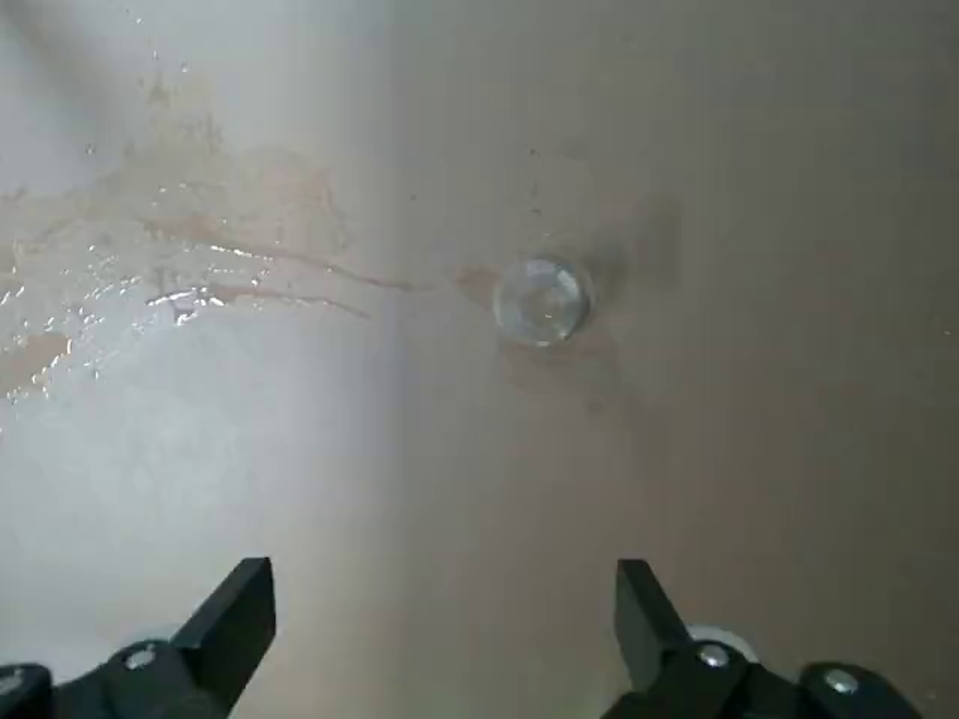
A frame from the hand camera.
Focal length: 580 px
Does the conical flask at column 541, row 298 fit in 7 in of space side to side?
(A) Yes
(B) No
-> (A) Yes
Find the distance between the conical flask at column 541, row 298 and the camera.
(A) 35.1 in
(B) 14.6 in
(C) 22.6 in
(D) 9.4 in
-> (C) 22.6 in
